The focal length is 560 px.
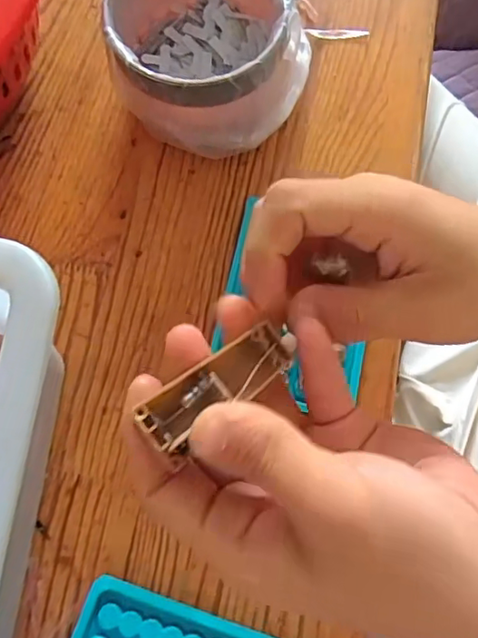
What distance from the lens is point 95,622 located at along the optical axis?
32.7 cm

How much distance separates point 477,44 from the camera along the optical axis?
1.850ft

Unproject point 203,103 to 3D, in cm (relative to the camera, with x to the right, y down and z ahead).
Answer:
(-2.2, -13.4, 33.2)

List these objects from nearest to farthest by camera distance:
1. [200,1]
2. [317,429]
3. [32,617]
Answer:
[317,429] → [32,617] → [200,1]

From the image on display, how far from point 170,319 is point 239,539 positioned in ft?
0.72

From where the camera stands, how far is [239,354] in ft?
0.59

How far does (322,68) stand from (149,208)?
17.3 centimetres

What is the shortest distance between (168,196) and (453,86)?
1.082 feet

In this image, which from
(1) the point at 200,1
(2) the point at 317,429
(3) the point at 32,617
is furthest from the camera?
(1) the point at 200,1

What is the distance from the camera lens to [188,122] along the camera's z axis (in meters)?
0.36

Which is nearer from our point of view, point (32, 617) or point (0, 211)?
point (32, 617)

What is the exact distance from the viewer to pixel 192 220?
38.9 centimetres

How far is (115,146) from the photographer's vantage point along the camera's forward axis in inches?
15.69

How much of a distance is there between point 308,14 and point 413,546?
40.0 centimetres

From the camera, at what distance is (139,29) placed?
1.280 feet

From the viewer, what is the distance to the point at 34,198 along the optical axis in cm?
39.5

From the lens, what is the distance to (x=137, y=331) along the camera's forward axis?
374 millimetres

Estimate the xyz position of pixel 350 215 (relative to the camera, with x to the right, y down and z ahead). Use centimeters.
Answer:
(3.5, -3.3, 17.1)

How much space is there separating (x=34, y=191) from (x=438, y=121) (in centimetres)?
31.2

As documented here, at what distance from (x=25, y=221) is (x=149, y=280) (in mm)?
96

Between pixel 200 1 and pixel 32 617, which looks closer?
pixel 32 617

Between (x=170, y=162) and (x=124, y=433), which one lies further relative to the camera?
(x=170, y=162)

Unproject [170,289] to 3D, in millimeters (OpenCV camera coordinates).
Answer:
(-44, -22, 378)
